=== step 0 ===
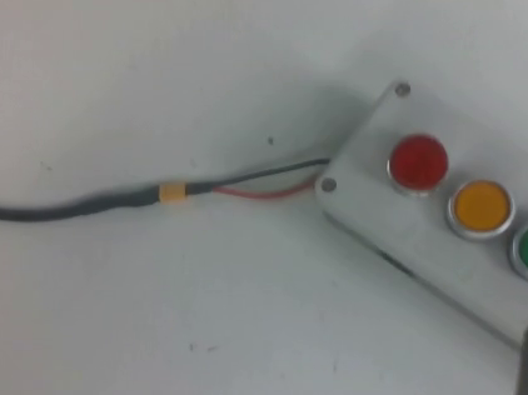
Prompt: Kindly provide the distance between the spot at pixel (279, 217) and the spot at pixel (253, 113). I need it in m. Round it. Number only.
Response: 0.06

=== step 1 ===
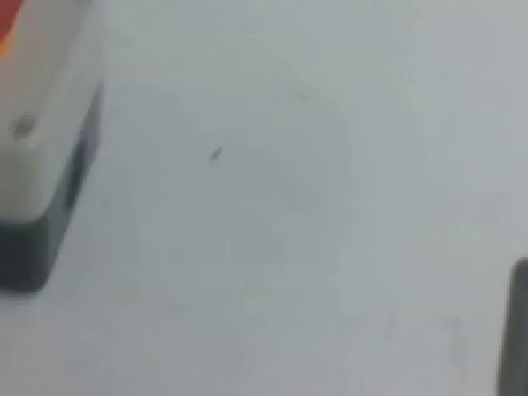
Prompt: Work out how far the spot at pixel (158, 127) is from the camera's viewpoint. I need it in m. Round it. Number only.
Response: 0.37

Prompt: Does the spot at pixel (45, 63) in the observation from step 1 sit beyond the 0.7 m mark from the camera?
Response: No.

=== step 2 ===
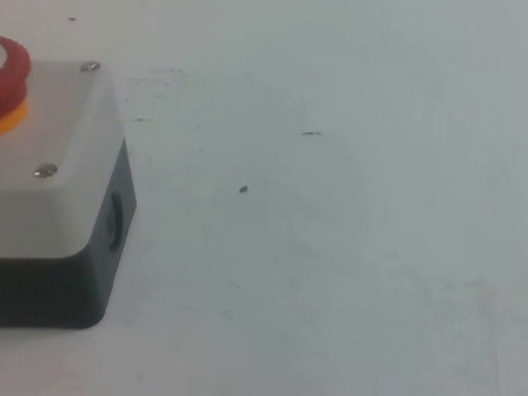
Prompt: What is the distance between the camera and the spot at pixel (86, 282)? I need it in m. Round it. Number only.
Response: 0.28

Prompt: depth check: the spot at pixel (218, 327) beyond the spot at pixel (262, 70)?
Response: No.

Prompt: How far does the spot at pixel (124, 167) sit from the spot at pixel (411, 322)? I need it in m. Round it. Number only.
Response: 0.12

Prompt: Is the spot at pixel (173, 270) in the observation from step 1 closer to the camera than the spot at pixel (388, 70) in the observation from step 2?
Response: Yes.

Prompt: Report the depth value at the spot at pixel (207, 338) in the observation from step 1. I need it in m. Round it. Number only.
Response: 0.31

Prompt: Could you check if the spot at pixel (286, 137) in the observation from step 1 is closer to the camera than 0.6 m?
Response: Yes.

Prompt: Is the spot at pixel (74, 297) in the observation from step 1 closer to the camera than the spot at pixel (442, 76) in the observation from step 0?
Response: Yes.

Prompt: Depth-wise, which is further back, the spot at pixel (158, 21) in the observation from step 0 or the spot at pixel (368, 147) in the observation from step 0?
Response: spot at pixel (158, 21) in the observation from step 0

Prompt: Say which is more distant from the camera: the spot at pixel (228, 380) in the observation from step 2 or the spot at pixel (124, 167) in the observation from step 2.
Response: spot at pixel (124, 167) in the observation from step 2

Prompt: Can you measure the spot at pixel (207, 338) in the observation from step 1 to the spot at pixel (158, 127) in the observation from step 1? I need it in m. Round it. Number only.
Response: 0.09

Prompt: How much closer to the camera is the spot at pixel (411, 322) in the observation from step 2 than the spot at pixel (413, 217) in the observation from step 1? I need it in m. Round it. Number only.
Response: 0.06

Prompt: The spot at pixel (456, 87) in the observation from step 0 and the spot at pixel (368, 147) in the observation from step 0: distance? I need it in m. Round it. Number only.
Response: 0.10

